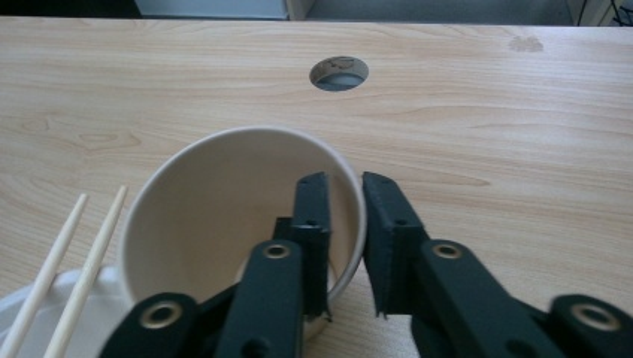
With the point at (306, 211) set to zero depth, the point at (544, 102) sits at 5.7 inches.
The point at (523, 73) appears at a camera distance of 9.8 inches.
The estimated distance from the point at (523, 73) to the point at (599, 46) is 2.7 inches.
